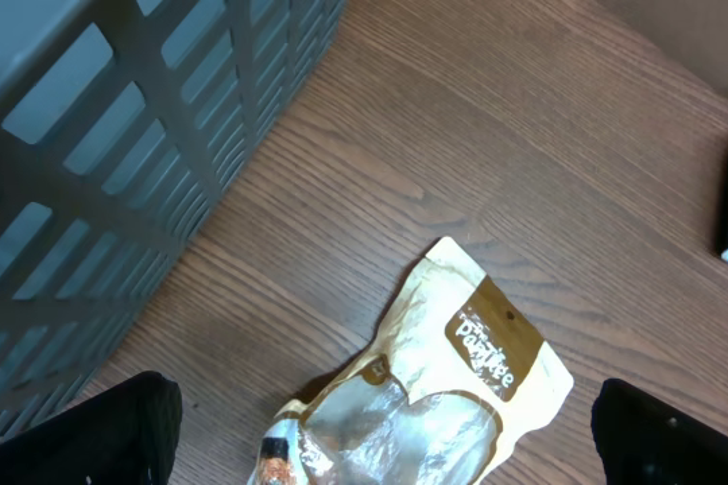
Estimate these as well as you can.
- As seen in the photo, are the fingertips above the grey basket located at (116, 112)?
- No.
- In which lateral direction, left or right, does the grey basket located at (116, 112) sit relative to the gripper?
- Pretty sure it's left.
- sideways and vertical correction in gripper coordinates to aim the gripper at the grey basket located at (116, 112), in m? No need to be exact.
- You'd move 0.07 m to the left and 0.05 m up.
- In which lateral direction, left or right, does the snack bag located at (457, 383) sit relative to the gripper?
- Pretty sure it's right.
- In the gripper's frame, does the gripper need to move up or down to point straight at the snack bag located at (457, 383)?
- For pointing at the snack bag located at (457, 383), the required vertical shift in the end effector's frame is down.
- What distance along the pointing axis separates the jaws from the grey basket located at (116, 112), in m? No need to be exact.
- Still 0.04 m.
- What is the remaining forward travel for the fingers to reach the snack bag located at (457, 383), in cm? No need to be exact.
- Estimated 15 cm.
